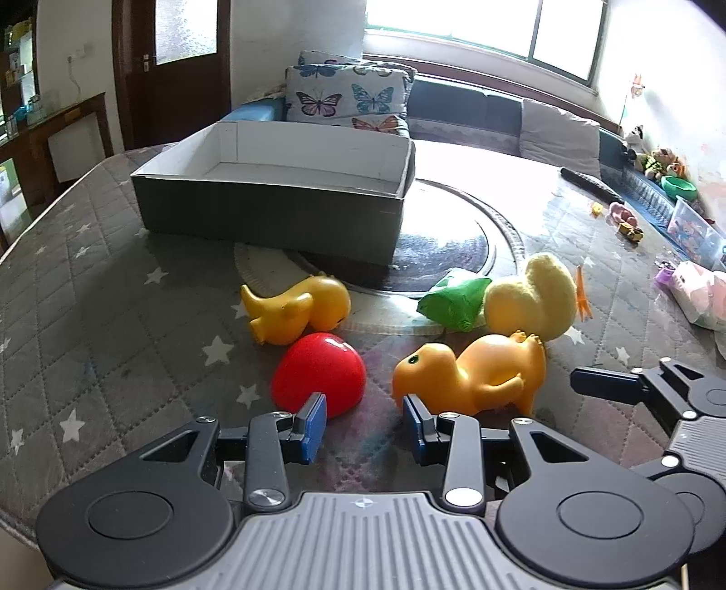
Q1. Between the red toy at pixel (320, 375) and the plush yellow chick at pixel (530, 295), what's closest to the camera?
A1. The red toy.

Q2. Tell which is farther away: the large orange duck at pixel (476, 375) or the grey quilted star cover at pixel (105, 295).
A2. The grey quilted star cover.

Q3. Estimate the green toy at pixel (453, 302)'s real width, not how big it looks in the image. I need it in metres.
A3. 0.044 metres.

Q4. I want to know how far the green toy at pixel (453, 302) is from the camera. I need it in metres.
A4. 0.239 metres.

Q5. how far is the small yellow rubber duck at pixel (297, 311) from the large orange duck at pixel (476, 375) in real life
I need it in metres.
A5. 0.113 metres.

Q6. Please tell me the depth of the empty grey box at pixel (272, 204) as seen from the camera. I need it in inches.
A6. 10.7 inches.

